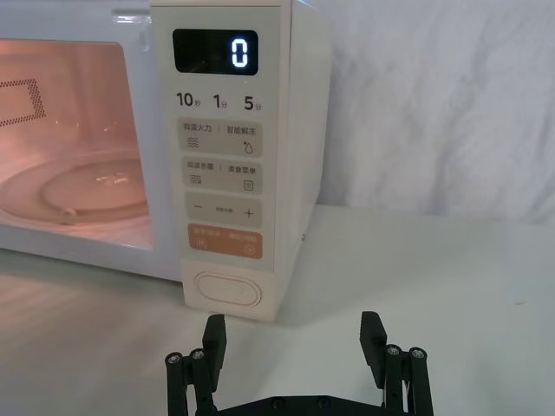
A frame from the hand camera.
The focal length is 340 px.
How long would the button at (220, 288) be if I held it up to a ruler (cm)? 5.6 cm
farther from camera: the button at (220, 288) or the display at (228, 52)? the button
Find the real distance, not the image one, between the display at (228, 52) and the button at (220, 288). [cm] 17.6 cm
